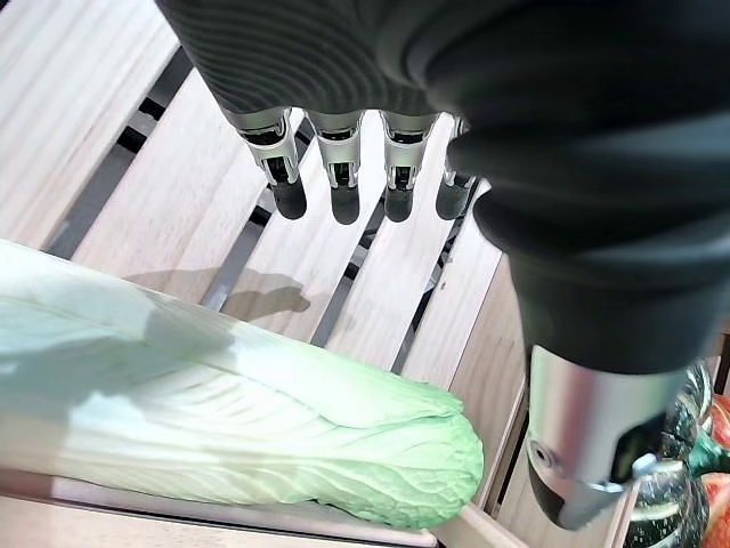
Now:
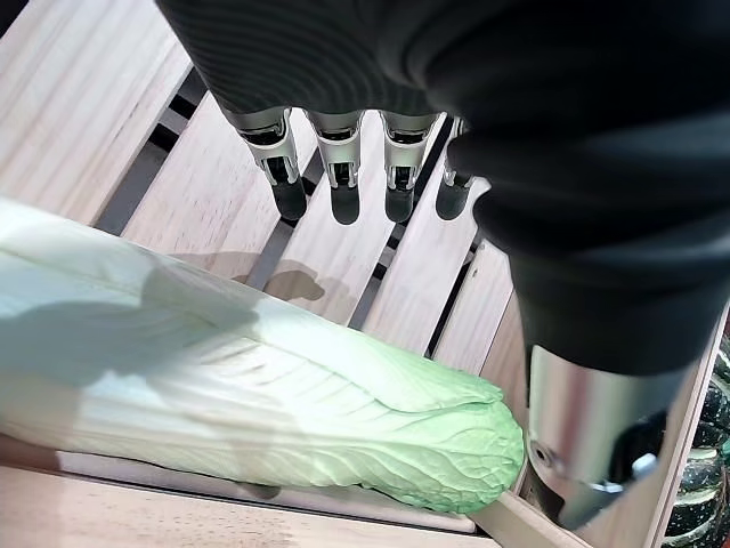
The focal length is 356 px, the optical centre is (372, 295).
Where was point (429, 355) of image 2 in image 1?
[397, 369]
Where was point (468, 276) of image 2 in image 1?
[436, 290]
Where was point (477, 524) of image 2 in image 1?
[438, 539]
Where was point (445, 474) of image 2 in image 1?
[398, 489]
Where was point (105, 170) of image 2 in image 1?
[59, 189]
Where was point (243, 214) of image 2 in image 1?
[202, 230]
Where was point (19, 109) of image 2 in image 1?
out of view
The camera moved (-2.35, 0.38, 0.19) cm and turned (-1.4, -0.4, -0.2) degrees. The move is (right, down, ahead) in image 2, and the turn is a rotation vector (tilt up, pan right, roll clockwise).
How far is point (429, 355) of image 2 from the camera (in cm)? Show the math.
In image 1: (397, 369)
Lens distortion: small
Without the rotation = (397, 369) rotated by (1.4, 0.4, 0.2) degrees = (399, 360)
Disparity in x = 399 - 429 = -30 px
Pixels from centre = 399 - 372 = 27 px
Depth = (focal length * move right - pixels from centre * move ahead) / disparity = (356 * (-2.35) - 27 * 0.19) / (-30) = (-836.6 - 5.13) / (-30) = -841.73 / (-30) = 28.1 cm
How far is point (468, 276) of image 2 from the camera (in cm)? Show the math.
In image 1: (436, 290)
Lens distortion: small
Without the rotation = (436, 290) rotated by (1.4, 0.4, 0.2) degrees = (439, 282)
Disparity in x = 439 - 468 = -29 px
Pixels from centre = 439 - 372 = 67 px
Depth = (focal length * move right - pixels from centre * move ahead) / disparity = (356 * (-2.35) - 67 * 0.19) / (-29) = (-836.6 - 12.73) / (-29) = -849.33 / (-29) = 29.3 cm
